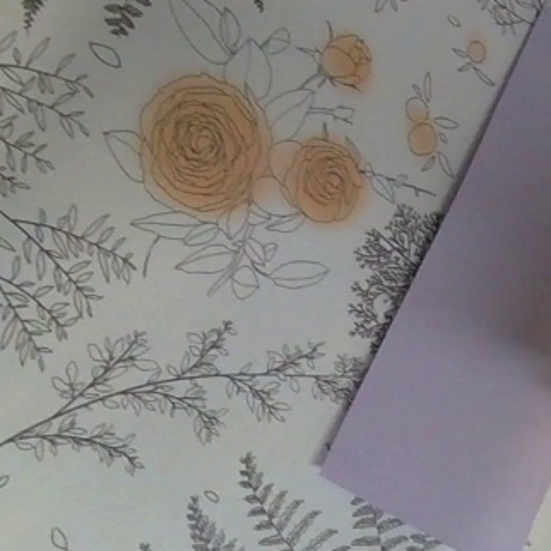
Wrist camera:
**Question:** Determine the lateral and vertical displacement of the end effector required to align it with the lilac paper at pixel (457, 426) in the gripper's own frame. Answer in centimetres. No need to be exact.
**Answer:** 6 to the right / 9 down

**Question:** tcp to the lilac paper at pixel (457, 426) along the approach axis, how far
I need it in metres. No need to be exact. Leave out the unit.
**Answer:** 0.12

